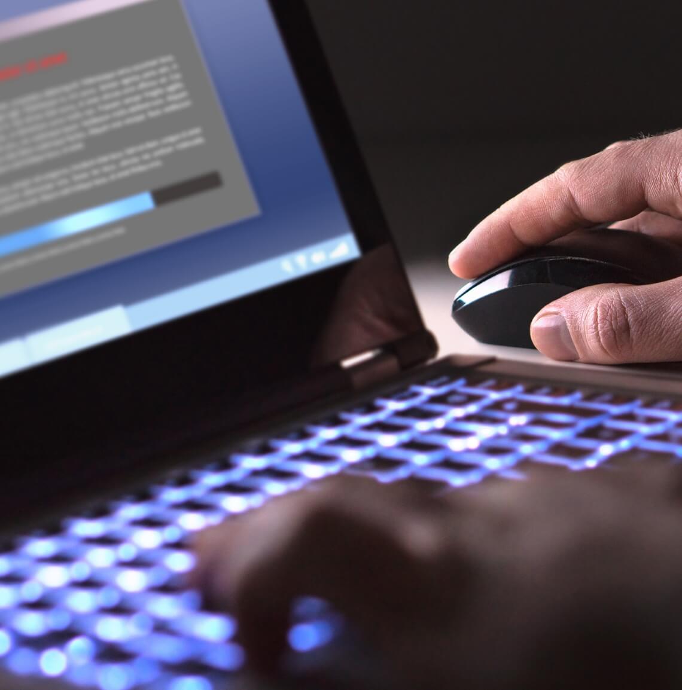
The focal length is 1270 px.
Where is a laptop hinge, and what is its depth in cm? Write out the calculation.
Pixel: (390, 360)
Edge pixels: (349, 376), (435, 341)
Span in the image = √((435 - 349)² + (376 - 341)²) = 93 px
Physical span ≈ 2.7 cm
Depth = focal length · physical span / span in the image = 1270 · 2.7 / 93 = 36.9 cm
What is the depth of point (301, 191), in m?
0.364
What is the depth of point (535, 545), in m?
0.257
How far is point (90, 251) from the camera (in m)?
0.337
